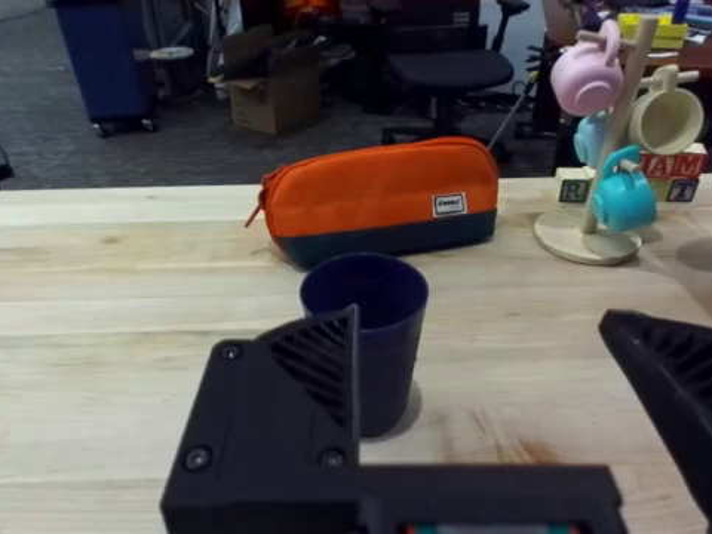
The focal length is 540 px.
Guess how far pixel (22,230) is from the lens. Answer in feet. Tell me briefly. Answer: 2.0 feet, roughly.
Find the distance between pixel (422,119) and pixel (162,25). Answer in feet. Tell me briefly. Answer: Around 6.1 feet.
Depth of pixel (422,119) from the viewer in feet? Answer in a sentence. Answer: I'd say 10.9 feet.
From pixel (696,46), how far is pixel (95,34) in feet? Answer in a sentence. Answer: It's about 9.1 feet.
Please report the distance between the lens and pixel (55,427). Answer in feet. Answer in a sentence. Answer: I'd say 1.2 feet.
